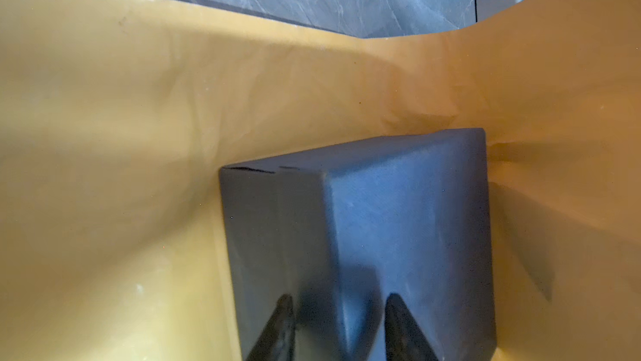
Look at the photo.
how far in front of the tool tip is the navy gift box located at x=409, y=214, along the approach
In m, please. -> 0.023 metres
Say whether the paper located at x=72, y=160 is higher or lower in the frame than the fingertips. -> Higher
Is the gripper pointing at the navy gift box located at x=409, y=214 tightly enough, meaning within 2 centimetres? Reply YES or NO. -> NO
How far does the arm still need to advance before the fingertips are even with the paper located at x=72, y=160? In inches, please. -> 1.0 inches
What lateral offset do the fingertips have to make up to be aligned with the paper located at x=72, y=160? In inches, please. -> Left 3.5 inches
